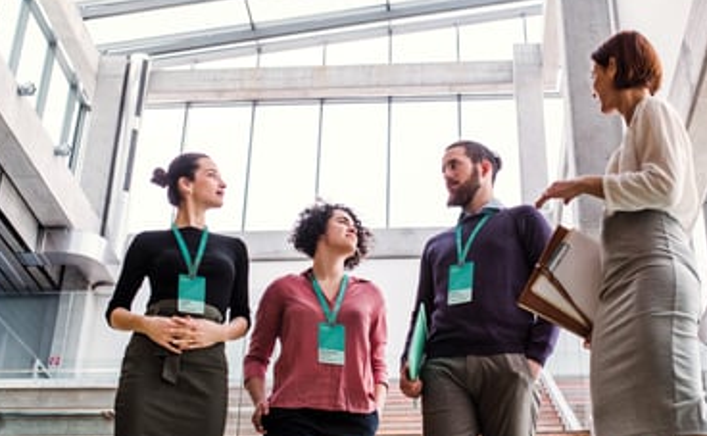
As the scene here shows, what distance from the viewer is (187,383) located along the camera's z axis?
360 centimetres

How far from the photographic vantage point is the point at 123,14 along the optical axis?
19.6 m

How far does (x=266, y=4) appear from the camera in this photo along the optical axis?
68.4 ft

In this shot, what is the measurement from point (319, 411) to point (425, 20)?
64.3ft

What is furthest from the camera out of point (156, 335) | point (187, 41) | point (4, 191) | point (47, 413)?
point (187, 41)

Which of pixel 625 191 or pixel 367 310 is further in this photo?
pixel 367 310

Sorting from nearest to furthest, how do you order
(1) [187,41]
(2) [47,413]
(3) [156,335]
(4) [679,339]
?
(4) [679,339]
(3) [156,335]
(2) [47,413]
(1) [187,41]

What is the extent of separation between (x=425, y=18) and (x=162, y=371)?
19.7 meters

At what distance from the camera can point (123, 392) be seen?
141 inches

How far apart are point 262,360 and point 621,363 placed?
163 centimetres

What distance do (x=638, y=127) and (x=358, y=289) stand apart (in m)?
1.44

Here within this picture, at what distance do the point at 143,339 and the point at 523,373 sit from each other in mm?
1330

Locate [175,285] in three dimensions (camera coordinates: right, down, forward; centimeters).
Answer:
(-64, 24, 378)

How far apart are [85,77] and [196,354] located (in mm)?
16587

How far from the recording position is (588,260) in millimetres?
3125

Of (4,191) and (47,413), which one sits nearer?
(47,413)

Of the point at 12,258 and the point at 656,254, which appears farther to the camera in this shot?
the point at 12,258

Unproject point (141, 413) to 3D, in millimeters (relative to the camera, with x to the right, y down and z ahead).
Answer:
(-704, 650, 3503)

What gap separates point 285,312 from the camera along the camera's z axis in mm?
4008

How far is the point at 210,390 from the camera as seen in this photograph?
11.9 ft

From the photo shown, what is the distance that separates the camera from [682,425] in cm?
270

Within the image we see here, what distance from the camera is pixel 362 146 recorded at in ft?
72.0

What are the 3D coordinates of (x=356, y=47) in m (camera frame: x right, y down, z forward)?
(0.06, -3.76, 22.63)
